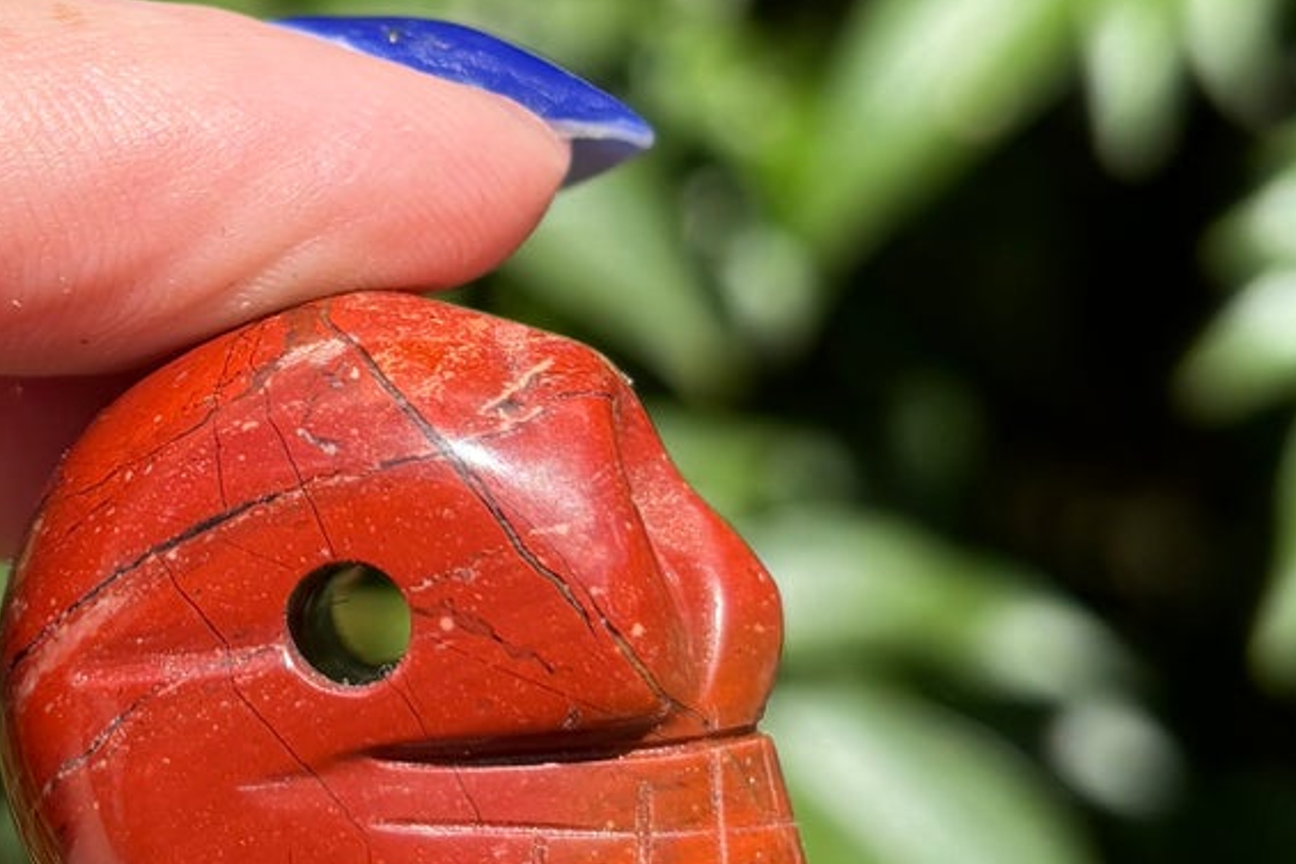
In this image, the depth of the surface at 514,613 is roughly 15.5 centimeters.
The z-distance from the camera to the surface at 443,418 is 15.7 centimeters.
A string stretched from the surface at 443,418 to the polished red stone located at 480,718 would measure 1.1 centimeters.
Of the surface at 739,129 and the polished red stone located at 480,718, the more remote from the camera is the surface at 739,129.
